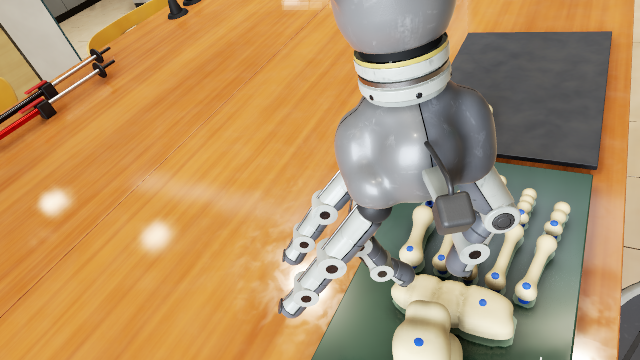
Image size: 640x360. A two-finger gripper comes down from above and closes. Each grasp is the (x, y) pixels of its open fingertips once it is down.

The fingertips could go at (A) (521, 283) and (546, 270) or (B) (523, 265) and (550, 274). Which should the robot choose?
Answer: B

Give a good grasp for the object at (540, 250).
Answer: [[519, 266], [552, 278]]

